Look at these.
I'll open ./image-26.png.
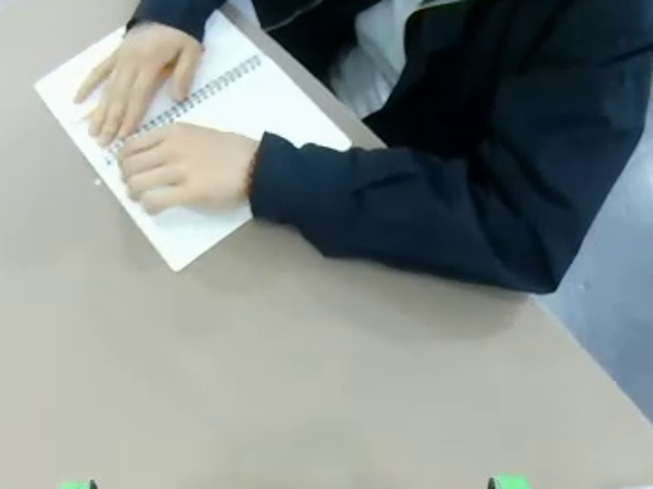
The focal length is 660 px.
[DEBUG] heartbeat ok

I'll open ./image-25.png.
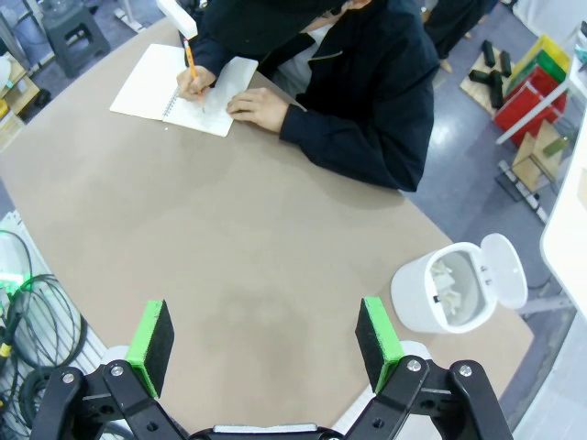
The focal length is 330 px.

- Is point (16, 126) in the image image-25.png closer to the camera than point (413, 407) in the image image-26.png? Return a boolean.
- False
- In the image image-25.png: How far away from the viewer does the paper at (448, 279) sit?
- Around 21.0 in.
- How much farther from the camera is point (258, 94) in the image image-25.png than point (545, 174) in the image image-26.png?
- 3.1 in.
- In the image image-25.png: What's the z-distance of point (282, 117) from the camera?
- Around 23.7 in.
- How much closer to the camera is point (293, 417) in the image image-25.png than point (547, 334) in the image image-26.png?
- 3.2 in.
